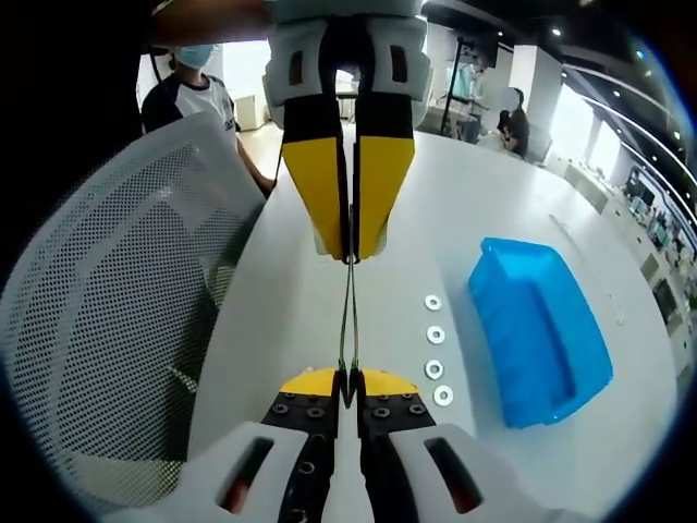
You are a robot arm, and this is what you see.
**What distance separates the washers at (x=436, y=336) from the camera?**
I'd estimate 0.173 metres.

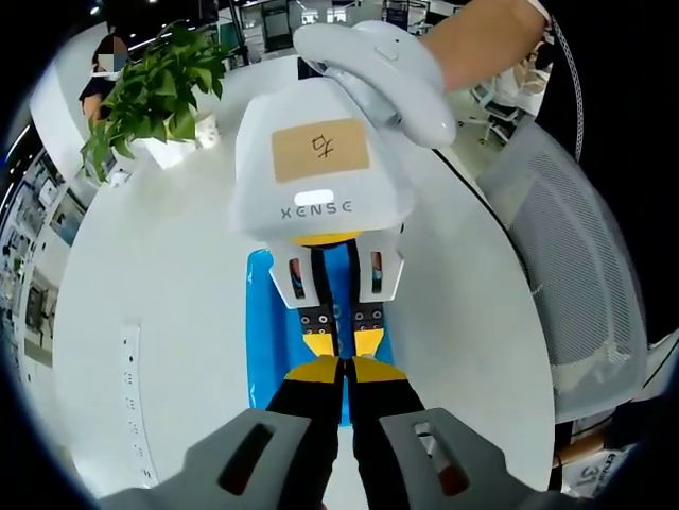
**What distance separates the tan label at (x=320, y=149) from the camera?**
I'd estimate 0.053 metres.

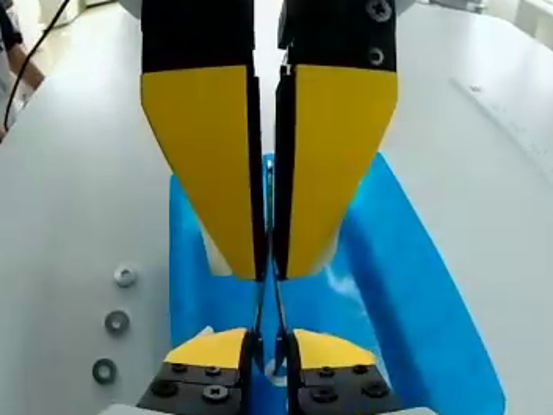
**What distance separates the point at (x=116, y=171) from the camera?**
I'd estimate 0.249 metres.

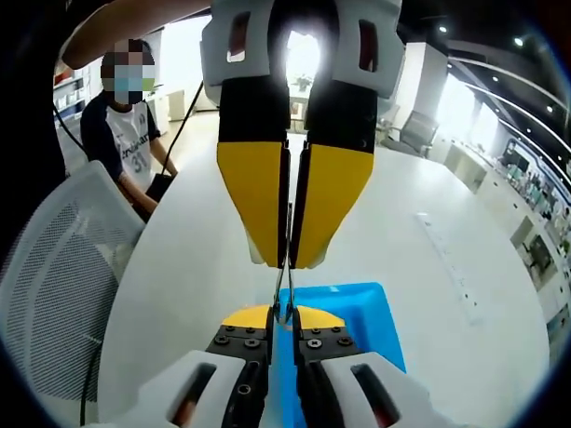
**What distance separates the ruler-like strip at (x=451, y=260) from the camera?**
I'd estimate 0.296 metres.

